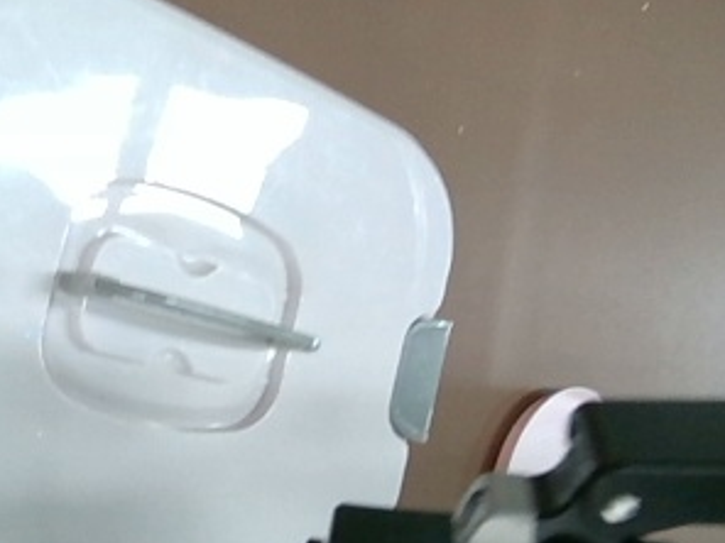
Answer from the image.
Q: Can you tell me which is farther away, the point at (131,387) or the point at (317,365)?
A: The point at (317,365) is the more distant one.
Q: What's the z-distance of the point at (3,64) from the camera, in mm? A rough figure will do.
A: Estimated at 324mm.
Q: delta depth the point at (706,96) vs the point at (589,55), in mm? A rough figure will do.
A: Roughly 159mm.
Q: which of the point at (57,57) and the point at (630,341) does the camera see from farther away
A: My answer is the point at (630,341).
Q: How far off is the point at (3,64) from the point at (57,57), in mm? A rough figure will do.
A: approx 22mm
